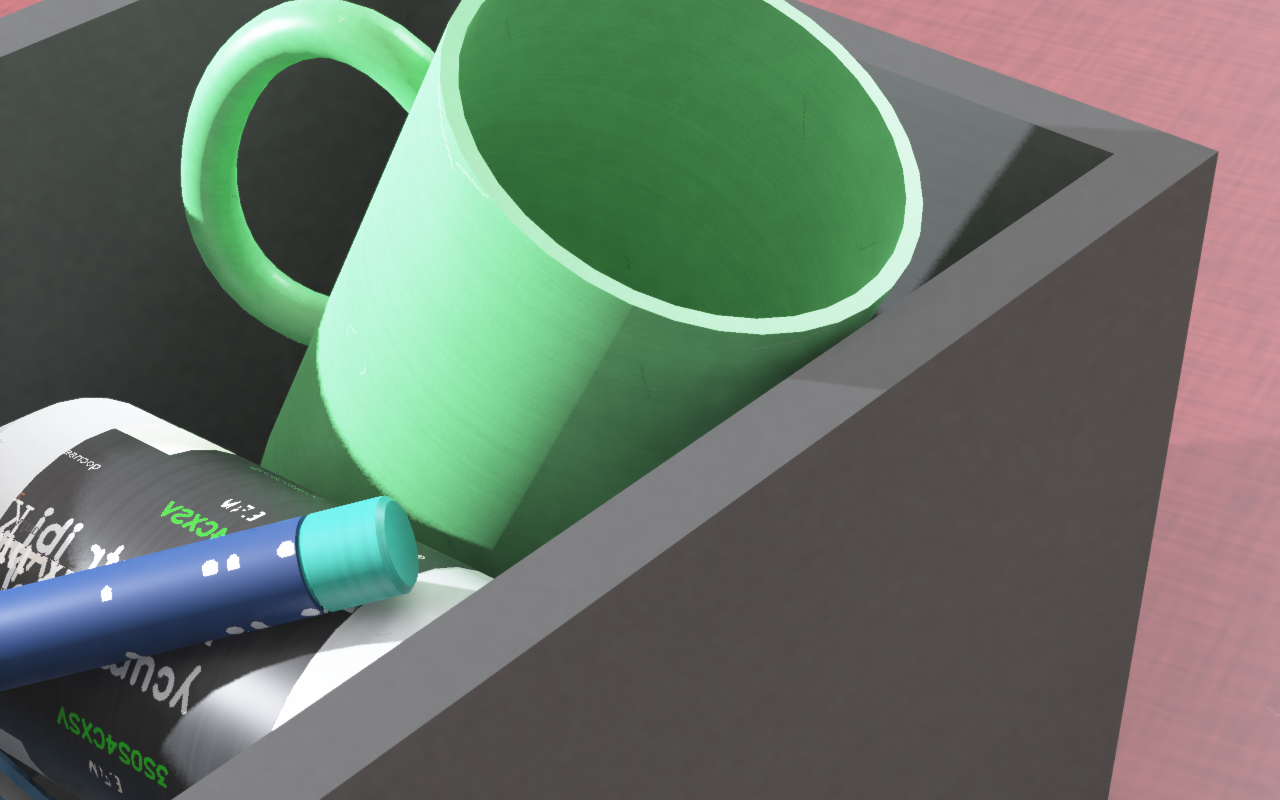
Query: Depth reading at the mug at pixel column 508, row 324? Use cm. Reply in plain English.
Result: The camera sees the mug at pixel column 508, row 324 at a depth of 39.5 centimeters.
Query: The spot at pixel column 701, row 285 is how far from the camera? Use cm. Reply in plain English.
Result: The spot at pixel column 701, row 285 lies at roughly 48.0 centimeters from the camera.
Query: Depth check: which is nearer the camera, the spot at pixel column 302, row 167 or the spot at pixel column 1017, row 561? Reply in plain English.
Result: From the camera's viewpoint, the closer of the spot at pixel column 302, row 167 and the spot at pixel column 1017, row 561 is the spot at pixel column 1017, row 561.
